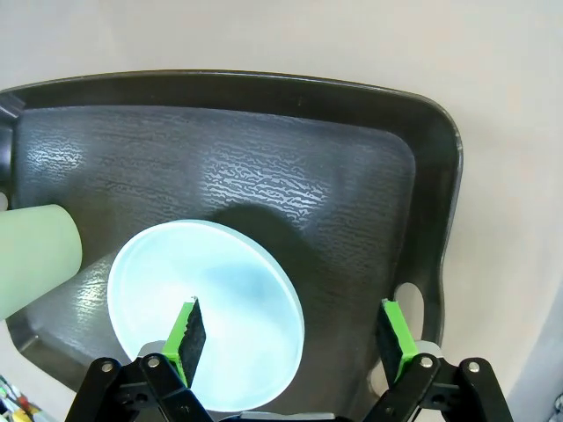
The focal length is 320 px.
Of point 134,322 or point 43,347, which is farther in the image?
point 43,347

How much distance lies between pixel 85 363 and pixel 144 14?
0.319 metres

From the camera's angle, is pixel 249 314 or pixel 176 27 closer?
pixel 249 314

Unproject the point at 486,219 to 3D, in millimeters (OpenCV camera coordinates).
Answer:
(125, 0, 171)

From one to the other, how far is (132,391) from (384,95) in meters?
0.163

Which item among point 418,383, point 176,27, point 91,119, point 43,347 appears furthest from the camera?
point 43,347

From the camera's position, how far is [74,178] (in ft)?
0.705

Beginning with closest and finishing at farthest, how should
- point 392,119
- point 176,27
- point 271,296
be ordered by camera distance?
1. point 271,296
2. point 392,119
3. point 176,27

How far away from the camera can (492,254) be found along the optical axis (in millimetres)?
174

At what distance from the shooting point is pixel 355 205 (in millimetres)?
183

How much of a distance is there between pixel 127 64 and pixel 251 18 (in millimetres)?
96

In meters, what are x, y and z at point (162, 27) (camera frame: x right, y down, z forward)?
(-0.086, -0.133, 0.184)

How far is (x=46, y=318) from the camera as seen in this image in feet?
0.829

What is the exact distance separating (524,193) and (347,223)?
0.393 feet

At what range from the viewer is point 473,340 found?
18.6 cm

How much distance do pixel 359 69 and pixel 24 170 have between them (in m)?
0.297

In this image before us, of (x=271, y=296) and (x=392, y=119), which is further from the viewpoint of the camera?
(x=392, y=119)

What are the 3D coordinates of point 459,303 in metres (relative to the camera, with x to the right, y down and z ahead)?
(0.115, 0.056, 0.184)

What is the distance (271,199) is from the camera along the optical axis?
0.191 metres

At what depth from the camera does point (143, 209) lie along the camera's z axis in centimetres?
20.7

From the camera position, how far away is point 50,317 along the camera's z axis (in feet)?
0.820

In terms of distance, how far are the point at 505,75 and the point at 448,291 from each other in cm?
14.4

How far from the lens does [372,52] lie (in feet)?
0.544
